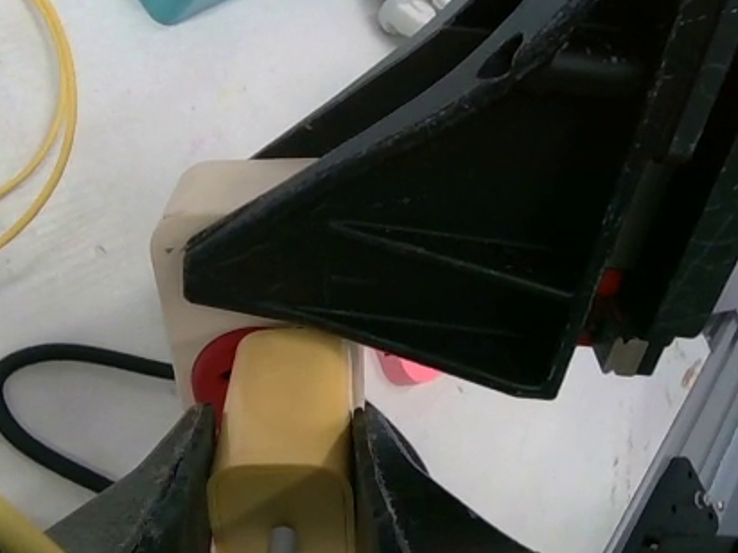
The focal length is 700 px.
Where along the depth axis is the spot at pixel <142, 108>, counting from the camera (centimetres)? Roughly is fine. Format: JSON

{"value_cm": 32}

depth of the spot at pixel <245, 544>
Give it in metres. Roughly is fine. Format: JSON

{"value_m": 0.12}

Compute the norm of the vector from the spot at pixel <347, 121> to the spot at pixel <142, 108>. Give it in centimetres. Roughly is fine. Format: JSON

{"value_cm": 19}

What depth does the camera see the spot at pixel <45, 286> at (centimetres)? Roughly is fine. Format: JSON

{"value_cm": 27}

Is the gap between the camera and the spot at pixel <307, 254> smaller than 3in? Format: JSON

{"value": false}

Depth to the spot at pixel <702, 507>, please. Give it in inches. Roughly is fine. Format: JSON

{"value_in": 22}

